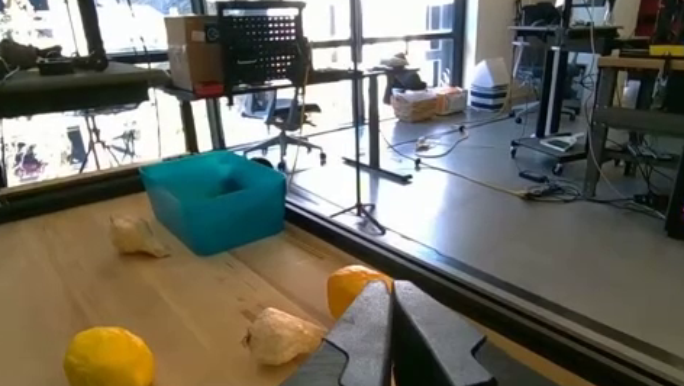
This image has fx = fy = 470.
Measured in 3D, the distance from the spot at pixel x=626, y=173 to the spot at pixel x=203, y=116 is 312.1 centimetres.
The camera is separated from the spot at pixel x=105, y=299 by 43.5 centimetres.
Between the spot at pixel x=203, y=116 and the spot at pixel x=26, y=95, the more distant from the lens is the spot at pixel x=203, y=116.
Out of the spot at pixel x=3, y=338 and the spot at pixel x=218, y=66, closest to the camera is the spot at pixel x=3, y=338.
